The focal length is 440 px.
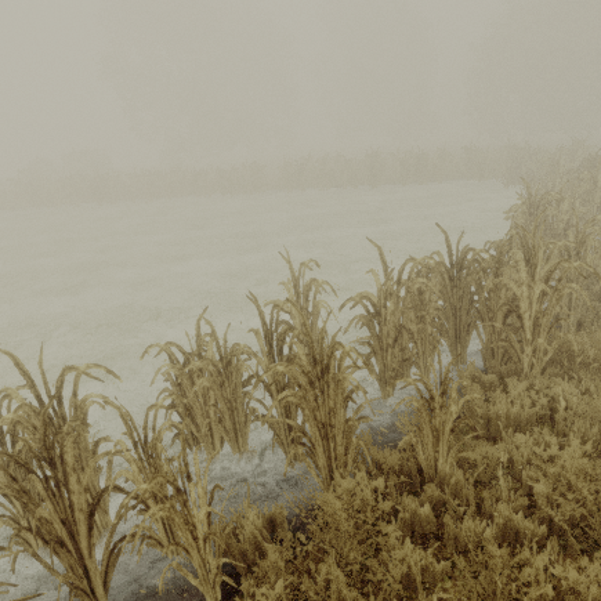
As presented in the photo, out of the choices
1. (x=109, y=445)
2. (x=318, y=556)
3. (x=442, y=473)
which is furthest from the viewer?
(x=109, y=445)

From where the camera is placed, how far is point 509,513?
3440 millimetres

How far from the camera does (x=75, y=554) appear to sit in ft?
10.7

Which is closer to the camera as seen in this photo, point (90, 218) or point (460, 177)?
point (90, 218)

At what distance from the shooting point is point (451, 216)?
17.1 meters

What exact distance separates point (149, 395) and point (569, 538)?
5.57 m

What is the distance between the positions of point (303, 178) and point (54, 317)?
652 inches

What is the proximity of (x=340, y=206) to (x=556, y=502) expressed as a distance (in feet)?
61.3

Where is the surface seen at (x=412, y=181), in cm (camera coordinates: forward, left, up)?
(2533, -654, 690)

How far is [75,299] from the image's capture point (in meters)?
12.0

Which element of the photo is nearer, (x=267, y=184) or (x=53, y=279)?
(x=53, y=279)

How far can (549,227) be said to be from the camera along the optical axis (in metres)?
8.90

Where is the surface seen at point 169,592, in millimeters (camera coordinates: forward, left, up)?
(3506, 1014, -2274)

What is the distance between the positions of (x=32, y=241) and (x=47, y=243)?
1277mm

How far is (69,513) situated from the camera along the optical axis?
3181mm

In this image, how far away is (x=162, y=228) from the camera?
1979cm

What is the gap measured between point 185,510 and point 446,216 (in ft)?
53.6

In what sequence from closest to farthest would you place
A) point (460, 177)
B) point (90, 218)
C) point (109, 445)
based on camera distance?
point (109, 445)
point (90, 218)
point (460, 177)

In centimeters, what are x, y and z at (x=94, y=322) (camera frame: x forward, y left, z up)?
(1029, 464, -50)

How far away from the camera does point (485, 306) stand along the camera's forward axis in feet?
18.2

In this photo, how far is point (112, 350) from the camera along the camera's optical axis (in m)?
8.72

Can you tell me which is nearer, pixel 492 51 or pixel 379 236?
pixel 379 236
